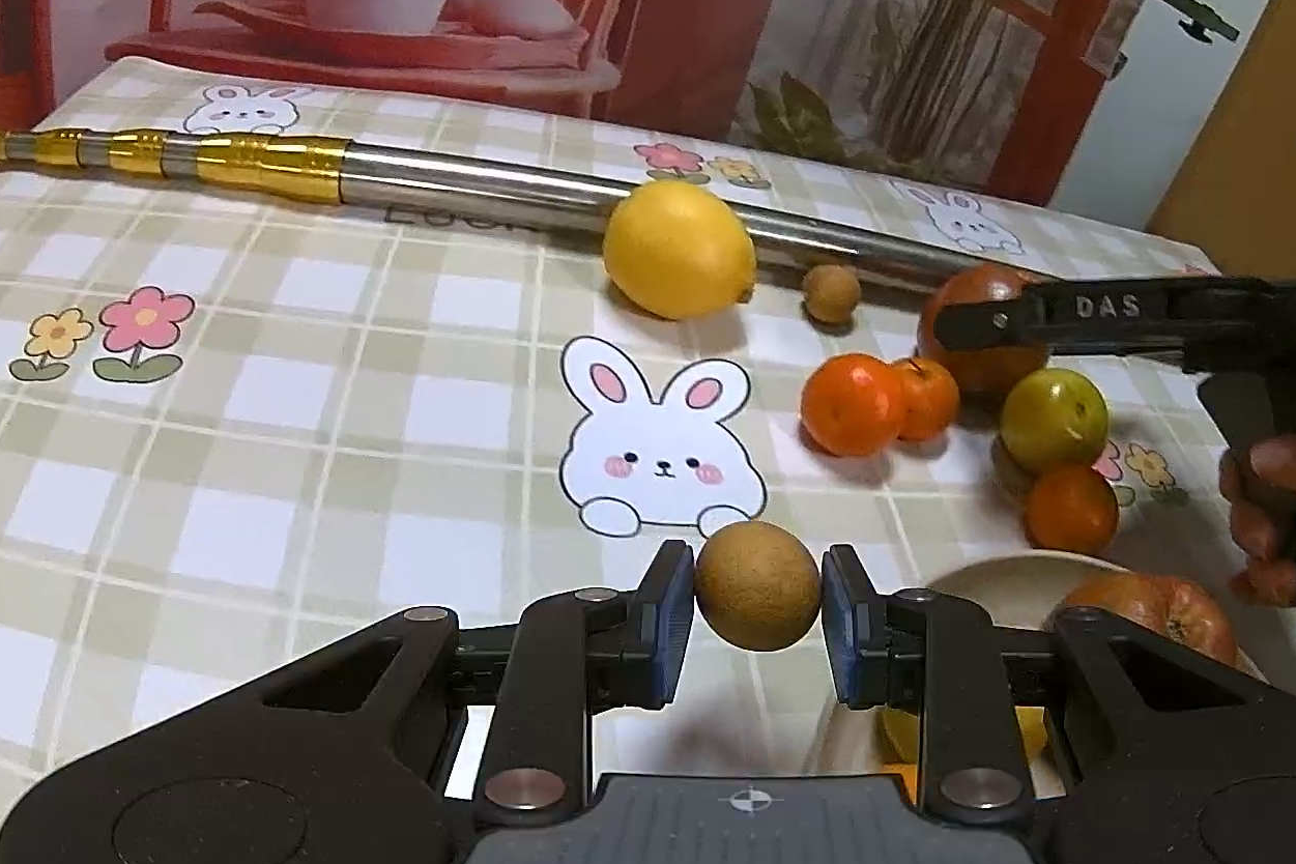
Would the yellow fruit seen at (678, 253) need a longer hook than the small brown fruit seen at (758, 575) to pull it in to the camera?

yes

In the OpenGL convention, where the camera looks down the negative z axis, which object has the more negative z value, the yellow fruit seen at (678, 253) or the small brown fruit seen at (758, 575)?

the yellow fruit

